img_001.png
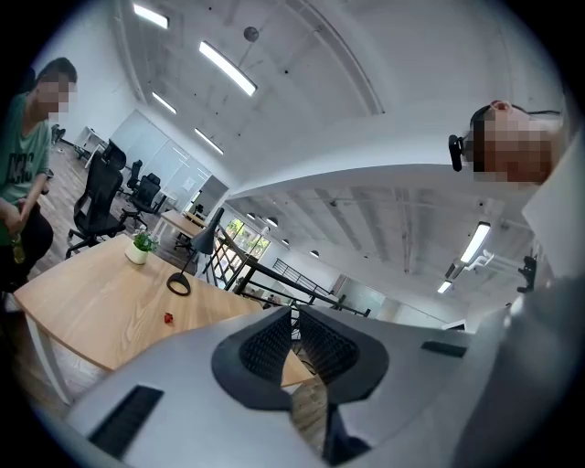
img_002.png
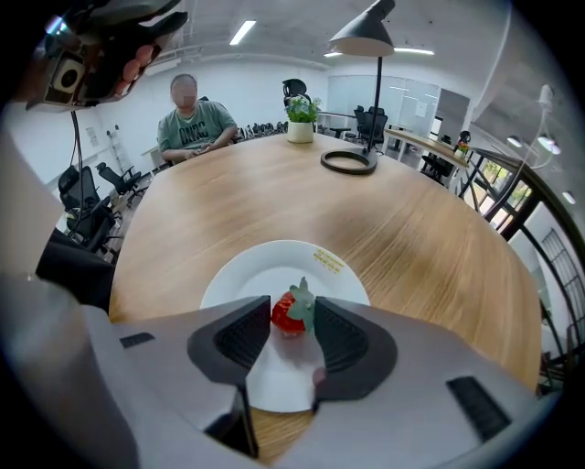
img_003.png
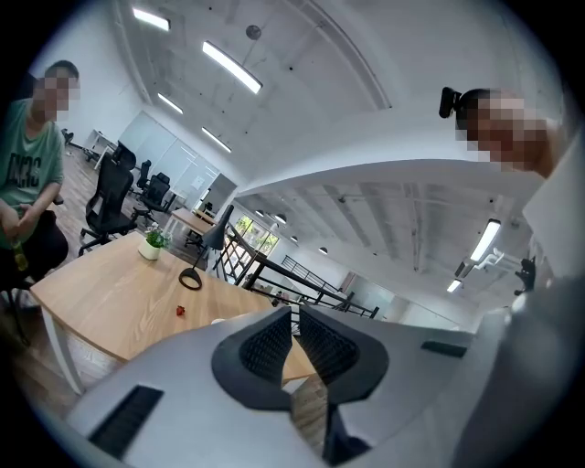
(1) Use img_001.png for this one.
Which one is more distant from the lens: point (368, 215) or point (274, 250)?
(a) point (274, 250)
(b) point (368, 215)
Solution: a
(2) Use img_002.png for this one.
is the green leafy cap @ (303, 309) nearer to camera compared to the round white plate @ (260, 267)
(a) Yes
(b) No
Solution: a
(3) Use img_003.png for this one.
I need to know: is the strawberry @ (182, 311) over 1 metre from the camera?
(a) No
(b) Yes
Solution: a
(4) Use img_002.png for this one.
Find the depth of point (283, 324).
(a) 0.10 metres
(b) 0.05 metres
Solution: a
